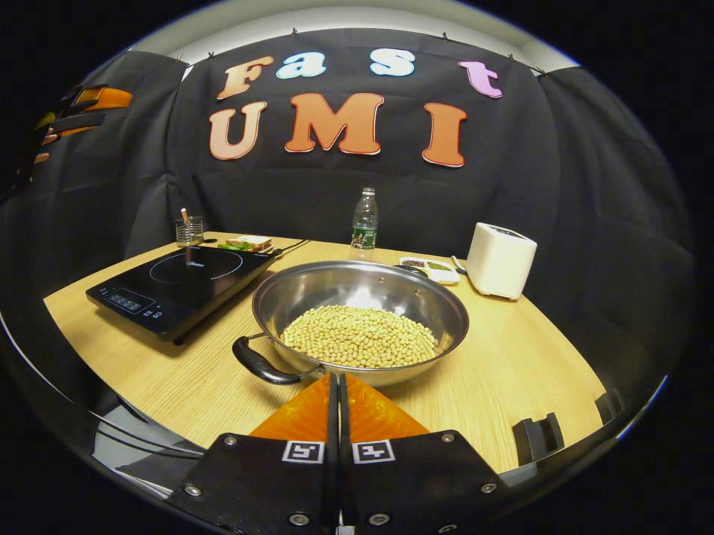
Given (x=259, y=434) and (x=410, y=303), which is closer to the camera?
(x=259, y=434)

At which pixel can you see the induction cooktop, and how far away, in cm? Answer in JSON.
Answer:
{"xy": [177, 286], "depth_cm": 29.8}

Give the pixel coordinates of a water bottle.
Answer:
[365,219]

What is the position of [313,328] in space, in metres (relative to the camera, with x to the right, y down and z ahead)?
(-0.057, 0.091, 0.300)

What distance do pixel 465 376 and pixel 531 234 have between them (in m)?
0.830

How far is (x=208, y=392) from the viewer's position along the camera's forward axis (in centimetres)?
17.9

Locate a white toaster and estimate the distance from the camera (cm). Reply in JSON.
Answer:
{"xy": [500, 260], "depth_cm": 45.5}

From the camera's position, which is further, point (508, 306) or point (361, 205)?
point (361, 205)

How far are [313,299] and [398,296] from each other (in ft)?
0.444

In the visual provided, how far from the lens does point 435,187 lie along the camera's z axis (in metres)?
0.781

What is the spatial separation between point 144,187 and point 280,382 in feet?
3.818

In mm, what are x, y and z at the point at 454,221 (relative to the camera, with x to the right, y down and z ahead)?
(360, -192, 810)

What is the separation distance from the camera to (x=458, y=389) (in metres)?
0.227

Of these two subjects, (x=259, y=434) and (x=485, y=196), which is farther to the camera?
(x=485, y=196)

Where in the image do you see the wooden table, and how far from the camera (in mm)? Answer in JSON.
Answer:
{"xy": [513, 364], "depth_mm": 264}

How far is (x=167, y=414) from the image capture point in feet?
0.422

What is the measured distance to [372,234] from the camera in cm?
57.0

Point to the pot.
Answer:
(361,315)

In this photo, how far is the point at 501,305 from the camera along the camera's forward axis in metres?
0.451

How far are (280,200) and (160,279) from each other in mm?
627

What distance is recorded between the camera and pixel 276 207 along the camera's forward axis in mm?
861

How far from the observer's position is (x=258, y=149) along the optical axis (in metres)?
0.777
